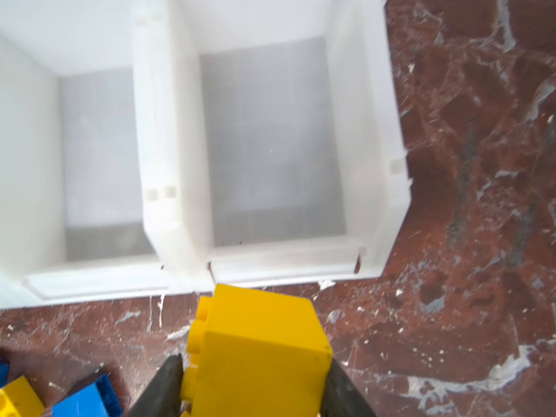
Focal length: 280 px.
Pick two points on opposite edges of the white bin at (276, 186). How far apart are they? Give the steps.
True size ≈ 13.0 cm
Edges: (141, 125), (396, 108)
Apparent size = sqrt((396 - 141)^2 + (125 - 108)^2) = 256 px
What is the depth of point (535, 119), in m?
0.204
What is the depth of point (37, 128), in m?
0.221
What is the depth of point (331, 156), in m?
0.212
